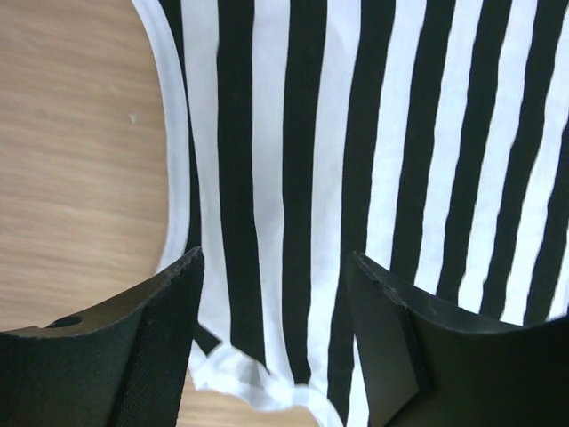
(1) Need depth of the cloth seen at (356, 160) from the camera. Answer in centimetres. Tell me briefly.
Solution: Relative to the camera, the cloth seen at (356, 160) sits at a depth of 21.2cm.
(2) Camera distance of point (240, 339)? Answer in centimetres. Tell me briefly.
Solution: Point (240, 339) appears at a camera distance of 22.8cm.
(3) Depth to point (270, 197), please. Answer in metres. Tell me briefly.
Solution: Point (270, 197) appears at a camera distance of 0.212m.
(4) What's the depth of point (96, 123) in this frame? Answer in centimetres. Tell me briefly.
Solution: The estimated depth of point (96, 123) from the camera is 18.9cm.
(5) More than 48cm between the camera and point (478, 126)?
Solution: nope
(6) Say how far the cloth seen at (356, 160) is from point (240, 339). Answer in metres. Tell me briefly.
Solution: Going straight from the cloth seen at (356, 160) to point (240, 339) covers 0.136m.
